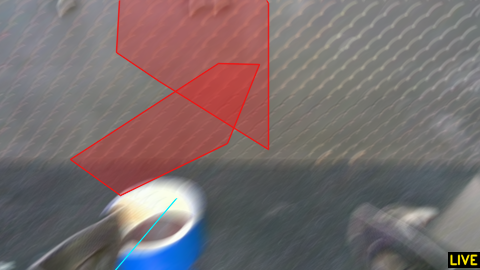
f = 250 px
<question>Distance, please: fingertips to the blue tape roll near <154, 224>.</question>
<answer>~8.6 inches.</answer>
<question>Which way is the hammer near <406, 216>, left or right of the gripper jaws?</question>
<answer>Right.</answer>
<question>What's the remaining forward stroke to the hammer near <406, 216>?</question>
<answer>~5.1 inches.</answer>
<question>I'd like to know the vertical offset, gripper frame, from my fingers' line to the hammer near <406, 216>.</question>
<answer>Down by 5.3 inches.</answer>
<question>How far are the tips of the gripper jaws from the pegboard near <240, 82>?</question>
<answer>~9.8 inches.</answer>
